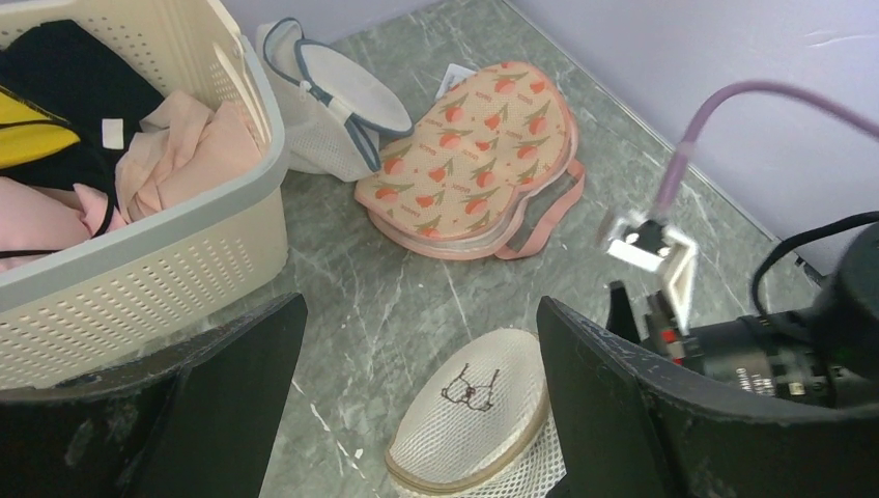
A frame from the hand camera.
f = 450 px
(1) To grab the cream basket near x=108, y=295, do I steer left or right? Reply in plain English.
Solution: The lateral correction needed for the cream basket near x=108, y=295 is to the left.
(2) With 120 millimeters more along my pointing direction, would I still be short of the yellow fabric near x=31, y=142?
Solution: yes
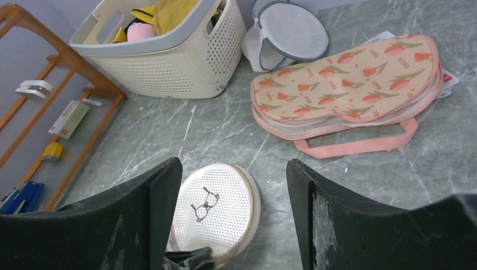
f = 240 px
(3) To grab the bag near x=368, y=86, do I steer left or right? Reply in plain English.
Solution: The lateral correction needed for the bag near x=368, y=86 is to the right.
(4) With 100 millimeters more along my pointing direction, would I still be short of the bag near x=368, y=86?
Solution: yes
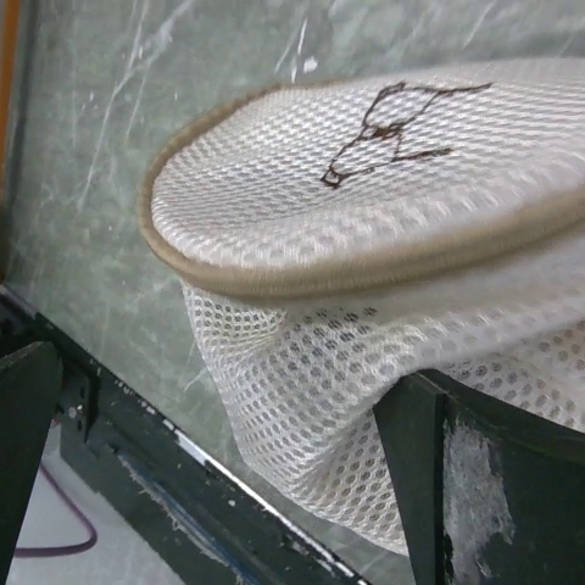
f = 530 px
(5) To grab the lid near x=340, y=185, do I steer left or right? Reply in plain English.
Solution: The lateral correction needed for the lid near x=340, y=185 is to the right.
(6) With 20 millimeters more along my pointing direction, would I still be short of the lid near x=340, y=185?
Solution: yes
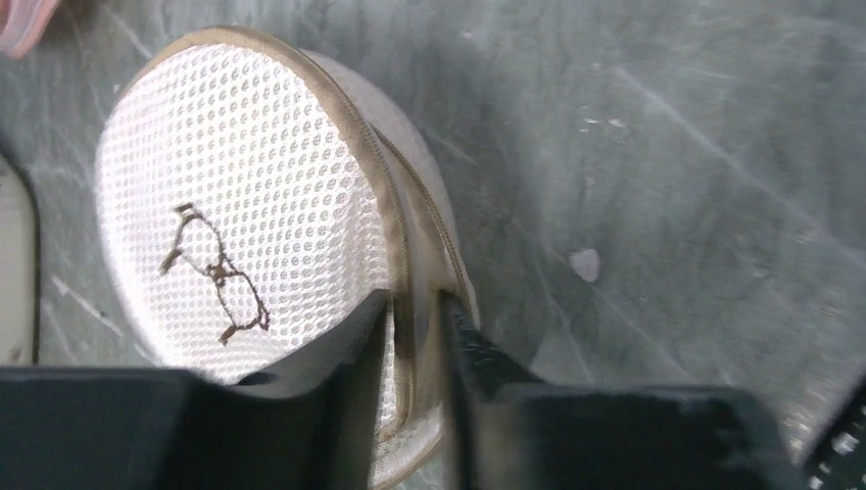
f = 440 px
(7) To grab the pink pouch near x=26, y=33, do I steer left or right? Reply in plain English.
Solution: The lateral correction needed for the pink pouch near x=26, y=33 is to the left.
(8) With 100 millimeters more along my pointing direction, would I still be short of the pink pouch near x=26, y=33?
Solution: yes
